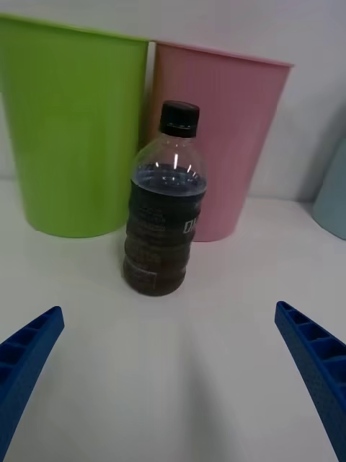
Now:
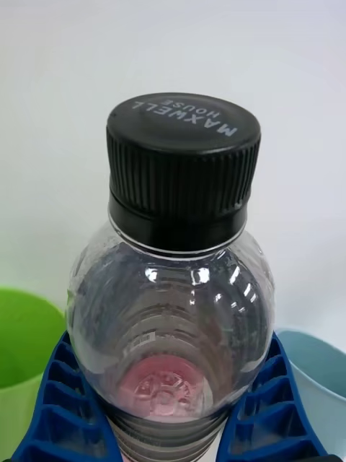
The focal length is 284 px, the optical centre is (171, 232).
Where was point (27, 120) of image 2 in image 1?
out of view
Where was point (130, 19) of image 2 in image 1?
out of view
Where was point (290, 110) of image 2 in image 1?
out of view
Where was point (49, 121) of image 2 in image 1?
out of view
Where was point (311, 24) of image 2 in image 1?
out of view
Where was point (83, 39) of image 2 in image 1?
out of view
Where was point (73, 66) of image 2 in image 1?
out of view
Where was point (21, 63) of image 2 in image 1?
out of view
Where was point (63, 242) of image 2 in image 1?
out of view
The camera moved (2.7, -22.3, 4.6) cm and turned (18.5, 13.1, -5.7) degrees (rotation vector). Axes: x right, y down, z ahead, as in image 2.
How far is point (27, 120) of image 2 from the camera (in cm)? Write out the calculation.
In image 1: out of view, so can't triangulate
Depth by eye ≈ 31.2 cm
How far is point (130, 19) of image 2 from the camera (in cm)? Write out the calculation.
In image 1: out of view, so can't triangulate
Depth by eye ≈ 30.6 cm
